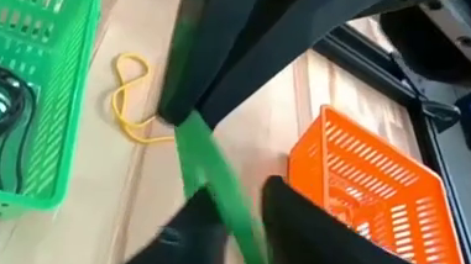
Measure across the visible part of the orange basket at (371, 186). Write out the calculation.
True size ≈ 15.7 cm
Edge pixels: (299, 141), (457, 242)
Apparent size = √((457 - 299)² + (242 - 141)²) = 188 px
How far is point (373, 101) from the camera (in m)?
0.510
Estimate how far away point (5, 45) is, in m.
0.260
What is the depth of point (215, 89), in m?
0.095
